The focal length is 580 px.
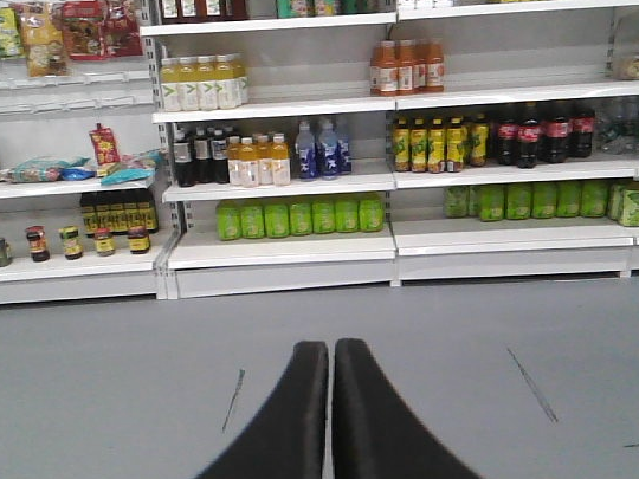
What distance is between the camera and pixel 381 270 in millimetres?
2253

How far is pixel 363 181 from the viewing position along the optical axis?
2240 millimetres

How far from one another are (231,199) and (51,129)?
819 mm

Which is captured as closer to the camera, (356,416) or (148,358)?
(356,416)

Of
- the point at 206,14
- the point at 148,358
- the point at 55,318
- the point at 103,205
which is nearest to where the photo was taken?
the point at 148,358

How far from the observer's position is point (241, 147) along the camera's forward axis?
7.203 ft

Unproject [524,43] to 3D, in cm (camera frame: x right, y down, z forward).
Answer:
(80.4, -77.1, 229.9)

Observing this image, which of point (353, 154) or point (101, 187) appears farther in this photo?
point (353, 154)

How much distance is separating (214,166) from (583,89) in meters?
1.392

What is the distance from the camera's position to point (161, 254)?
7.661ft

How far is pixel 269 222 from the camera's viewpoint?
2.385m

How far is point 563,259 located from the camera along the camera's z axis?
2.233 m

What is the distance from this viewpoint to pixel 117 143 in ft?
8.192

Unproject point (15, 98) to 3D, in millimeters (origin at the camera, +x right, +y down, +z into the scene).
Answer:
(-1230, -572, 2411)

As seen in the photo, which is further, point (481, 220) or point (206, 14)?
point (481, 220)

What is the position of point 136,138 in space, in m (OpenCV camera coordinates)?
(-0.772, -0.425, 2.492)

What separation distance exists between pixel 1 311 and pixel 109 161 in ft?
2.339

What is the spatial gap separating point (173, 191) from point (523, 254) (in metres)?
1.360

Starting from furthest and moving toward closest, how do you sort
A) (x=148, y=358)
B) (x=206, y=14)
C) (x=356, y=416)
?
1. (x=206, y=14)
2. (x=148, y=358)
3. (x=356, y=416)

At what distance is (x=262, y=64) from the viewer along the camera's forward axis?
2.346m

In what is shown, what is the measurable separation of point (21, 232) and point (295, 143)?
1265 millimetres

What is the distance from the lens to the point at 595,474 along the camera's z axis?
1.330 m

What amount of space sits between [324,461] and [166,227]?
2.579 metres
